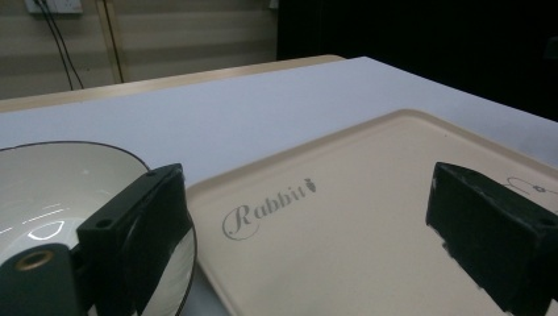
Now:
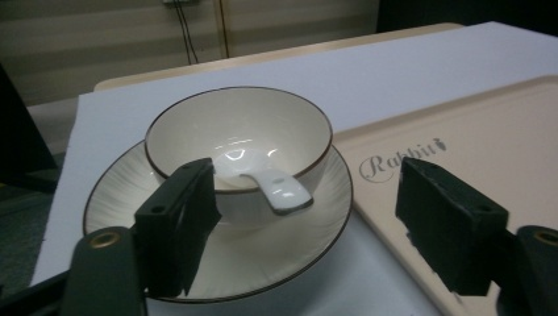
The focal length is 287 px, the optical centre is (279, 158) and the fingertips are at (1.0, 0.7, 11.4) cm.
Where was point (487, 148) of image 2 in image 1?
[353, 185]
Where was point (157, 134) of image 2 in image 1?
out of view
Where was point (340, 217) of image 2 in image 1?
[176, 300]
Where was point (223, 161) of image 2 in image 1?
[21, 246]
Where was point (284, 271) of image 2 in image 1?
out of view
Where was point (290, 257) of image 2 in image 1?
out of view
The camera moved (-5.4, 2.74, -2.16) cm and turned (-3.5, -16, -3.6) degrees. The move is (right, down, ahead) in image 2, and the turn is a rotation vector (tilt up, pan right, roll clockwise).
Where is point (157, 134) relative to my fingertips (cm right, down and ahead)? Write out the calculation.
Match in image 1: out of view, so can't triangulate
Depth: about 18.0 cm
Right of the camera = (x - centre x) * depth / focal length = (157 - 279) * 18.0 / 287 = -7.7 cm
Down from the camera = (y - centre y) * depth / focal length = (134 - 158) * 18.0 / 287 = -1.5 cm
Offset = (right, down, depth) - fingertips = (-7.7, -1.5, 18.0) - (1.0, 0.7, 11.4) = (-8.7, -2.2, 6.6) cm
Is that point where the fingertips would close? no
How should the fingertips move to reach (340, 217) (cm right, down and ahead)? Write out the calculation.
Match in image 1: (176, 300)
Lens distortion: small
Corrected for the turn = (176, 300) rotated by (3.5, 16, 3.6) degrees = (254, 267)
Disparity in x = 254 - 340 = -86 px
Pixels from centre = 254 - 279 = -25 px
Depth = (focal length * move right - pixels from centre * move ahead) / disparity = (287 * (-5.4) - (-25) * (-2.16)) / (-86) = (-1549.8 - 54) / (-86) = -1603.8 / (-86) = 18.6 cm
Right of the camera = (x - centre x) * depth / focal length = (340 - 279) * 18.6 / 287 = 4.0 cm
Down from the camera = (y - centre y) * depth / focal length = (217 - 158) * 18.6 / 287 = 3.8 cm
Offset = (right, down, depth) - fingertips = (4.0, 3.8, 18.6) - (1.0, 0.7, 11.4) = (3.0, 3.1, 7.2) cm
Is that point where the fingertips would close? no
